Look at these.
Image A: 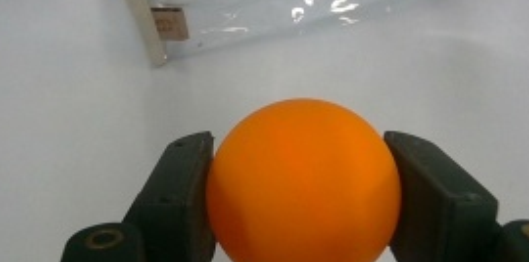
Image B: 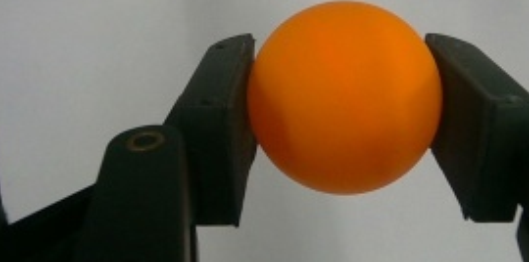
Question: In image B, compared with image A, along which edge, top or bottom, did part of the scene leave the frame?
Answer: Top

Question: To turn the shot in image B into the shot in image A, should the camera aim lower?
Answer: No

